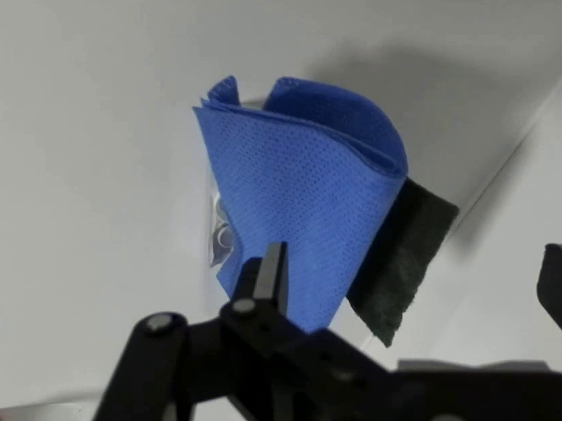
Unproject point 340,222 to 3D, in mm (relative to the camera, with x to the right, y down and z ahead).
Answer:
(30, 6, 247)

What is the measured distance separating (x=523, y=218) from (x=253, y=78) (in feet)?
0.876

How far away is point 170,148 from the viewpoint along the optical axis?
343mm

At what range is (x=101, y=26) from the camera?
0.291 m

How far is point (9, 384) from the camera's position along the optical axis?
41.9 cm

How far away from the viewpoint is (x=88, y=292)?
1.283ft

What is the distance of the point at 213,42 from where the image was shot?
1.020 feet

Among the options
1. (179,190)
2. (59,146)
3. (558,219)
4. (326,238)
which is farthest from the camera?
(558,219)

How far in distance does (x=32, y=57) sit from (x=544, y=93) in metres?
0.376

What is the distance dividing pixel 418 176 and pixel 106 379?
321 mm

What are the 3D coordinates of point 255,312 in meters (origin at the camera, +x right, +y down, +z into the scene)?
(-0.006, 0.023, 0.114)

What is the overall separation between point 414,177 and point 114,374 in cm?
35.2

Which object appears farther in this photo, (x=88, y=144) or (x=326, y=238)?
(x=88, y=144)

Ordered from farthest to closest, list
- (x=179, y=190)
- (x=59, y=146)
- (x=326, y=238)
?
(x=179, y=190), (x=59, y=146), (x=326, y=238)

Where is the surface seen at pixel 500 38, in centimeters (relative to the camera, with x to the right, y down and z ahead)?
(16.7, -13.1, 36.0)

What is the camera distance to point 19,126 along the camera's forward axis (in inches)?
12.22

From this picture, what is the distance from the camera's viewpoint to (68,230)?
35.7 centimetres

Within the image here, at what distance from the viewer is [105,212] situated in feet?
1.171

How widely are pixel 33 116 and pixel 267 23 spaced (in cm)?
15.1

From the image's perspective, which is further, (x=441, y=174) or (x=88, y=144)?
(x=441, y=174)

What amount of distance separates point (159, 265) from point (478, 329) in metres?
0.281

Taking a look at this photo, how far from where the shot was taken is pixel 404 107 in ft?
1.224
